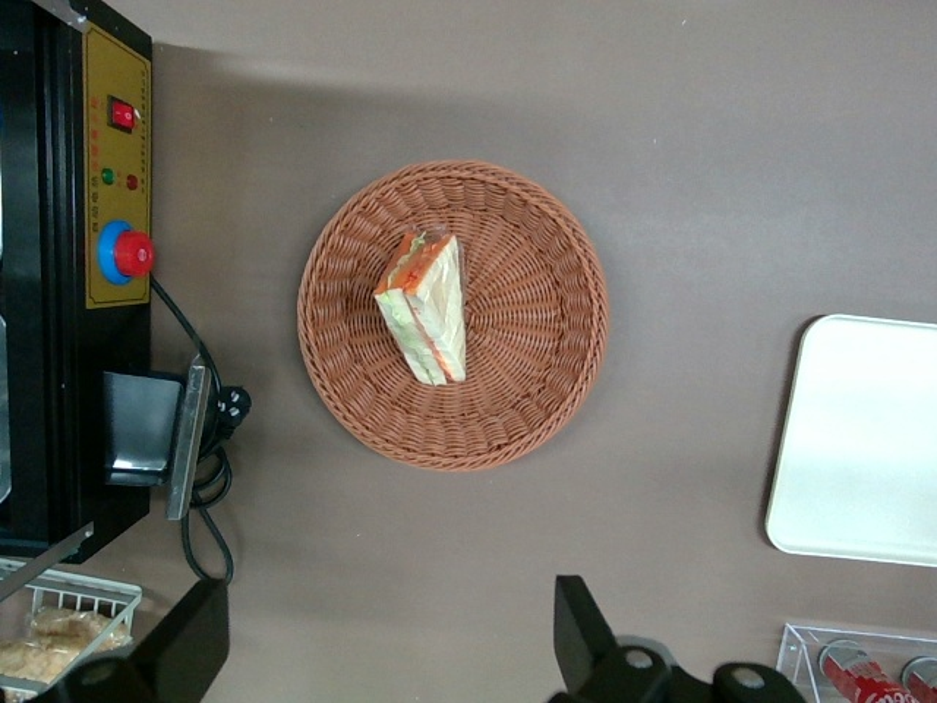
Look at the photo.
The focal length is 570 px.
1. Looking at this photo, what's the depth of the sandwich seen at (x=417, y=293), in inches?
Roughly 17 inches from the viewpoint.
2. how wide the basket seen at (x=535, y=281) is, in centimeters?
Roughly 29 centimeters.
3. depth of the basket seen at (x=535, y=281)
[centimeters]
I'd estimate 56 centimeters.
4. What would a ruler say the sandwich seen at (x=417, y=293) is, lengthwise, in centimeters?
Around 15 centimeters, longest side.
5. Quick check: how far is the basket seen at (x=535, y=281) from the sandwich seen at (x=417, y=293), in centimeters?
Close to 16 centimeters.
